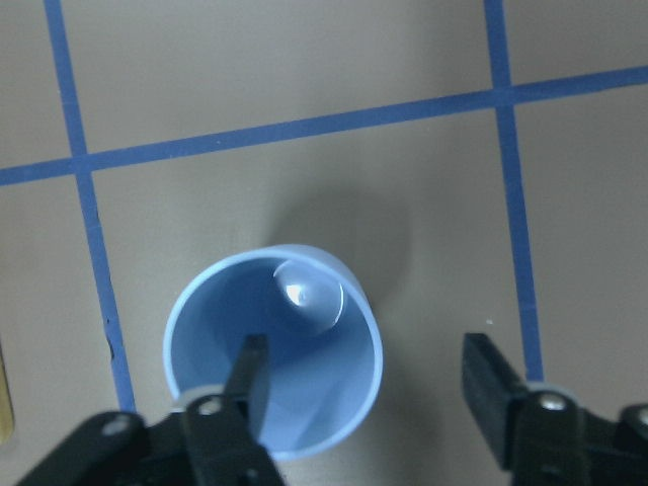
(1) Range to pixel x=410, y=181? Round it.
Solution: 10 inches
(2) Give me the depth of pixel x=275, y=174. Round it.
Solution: 10 inches
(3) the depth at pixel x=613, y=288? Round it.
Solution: 10 inches
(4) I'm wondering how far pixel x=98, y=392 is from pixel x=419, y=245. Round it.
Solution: 8 inches
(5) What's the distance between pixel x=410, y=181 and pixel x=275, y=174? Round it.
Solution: 3 inches
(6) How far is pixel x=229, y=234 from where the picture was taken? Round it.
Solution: 11 inches
